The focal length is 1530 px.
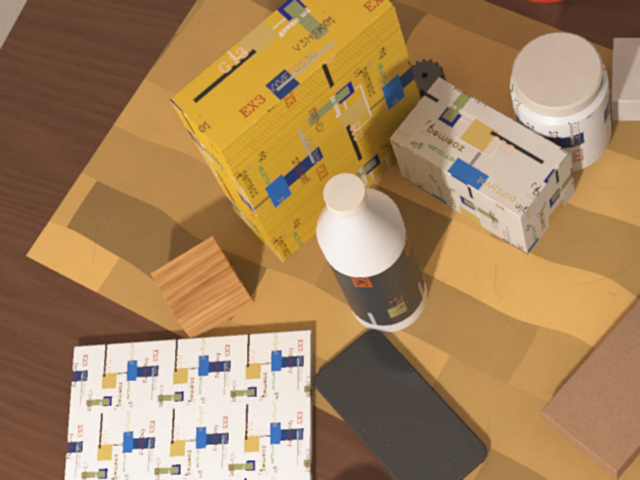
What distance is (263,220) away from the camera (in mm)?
1223

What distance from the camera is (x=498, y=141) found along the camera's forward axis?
1218 millimetres

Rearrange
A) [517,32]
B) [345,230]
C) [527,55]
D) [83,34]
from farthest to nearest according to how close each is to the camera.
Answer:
[83,34]
[517,32]
[527,55]
[345,230]

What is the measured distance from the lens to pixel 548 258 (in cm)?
124.8

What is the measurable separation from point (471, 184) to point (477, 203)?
0.027m

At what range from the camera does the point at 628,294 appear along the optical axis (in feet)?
4.008

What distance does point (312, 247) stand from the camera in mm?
1295

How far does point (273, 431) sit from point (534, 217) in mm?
268

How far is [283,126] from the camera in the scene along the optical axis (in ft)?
3.760

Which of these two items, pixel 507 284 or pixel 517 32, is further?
pixel 517 32

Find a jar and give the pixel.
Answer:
(563,95)

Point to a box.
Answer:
[484,164]

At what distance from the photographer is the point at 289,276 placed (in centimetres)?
128.8

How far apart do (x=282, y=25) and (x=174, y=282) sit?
0.801ft

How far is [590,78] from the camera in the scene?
1.184 metres

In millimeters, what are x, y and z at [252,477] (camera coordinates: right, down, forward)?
(-53, 188, 1212)

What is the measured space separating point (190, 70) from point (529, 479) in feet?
1.600

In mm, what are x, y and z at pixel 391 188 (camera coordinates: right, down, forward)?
(61, -44, 1302)

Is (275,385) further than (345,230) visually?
Yes
